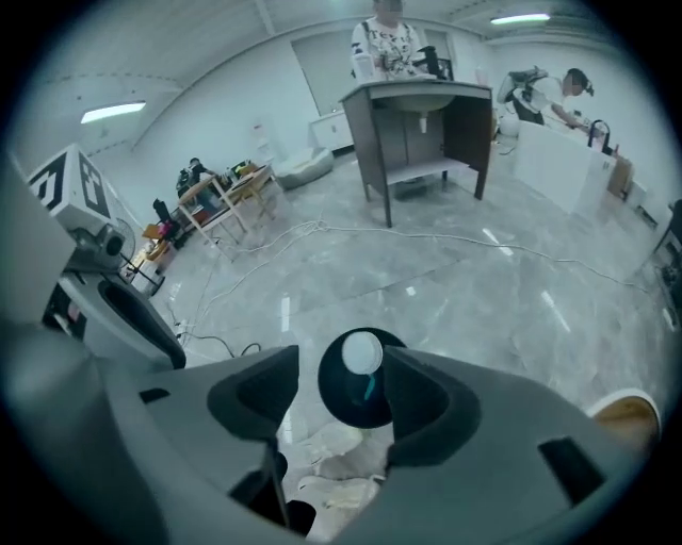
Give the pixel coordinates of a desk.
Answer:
(418, 121)

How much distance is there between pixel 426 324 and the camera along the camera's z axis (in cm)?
54.4

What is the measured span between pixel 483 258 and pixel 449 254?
173mm

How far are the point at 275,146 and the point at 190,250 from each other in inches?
94.63

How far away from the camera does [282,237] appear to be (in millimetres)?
1242

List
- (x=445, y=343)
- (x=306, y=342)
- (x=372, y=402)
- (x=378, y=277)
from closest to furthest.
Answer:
1. (x=372, y=402)
2. (x=445, y=343)
3. (x=306, y=342)
4. (x=378, y=277)

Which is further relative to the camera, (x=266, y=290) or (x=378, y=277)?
(x=266, y=290)

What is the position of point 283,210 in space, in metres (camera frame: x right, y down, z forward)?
(-0.600, -0.666, 1.635)

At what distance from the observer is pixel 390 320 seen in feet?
1.96

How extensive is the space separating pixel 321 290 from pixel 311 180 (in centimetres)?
186.9

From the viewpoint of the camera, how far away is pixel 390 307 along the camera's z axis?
0.64 meters

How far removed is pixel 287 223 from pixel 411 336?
52.34 inches

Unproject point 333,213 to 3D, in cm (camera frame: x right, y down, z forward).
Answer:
(-4.9, -46.6, 124.6)

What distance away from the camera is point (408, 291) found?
652 millimetres

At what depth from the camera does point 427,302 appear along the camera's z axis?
592 mm

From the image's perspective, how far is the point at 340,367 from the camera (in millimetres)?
439

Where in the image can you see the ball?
[363,352]

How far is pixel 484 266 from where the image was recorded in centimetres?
59.1

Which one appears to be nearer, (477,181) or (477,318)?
(477,318)
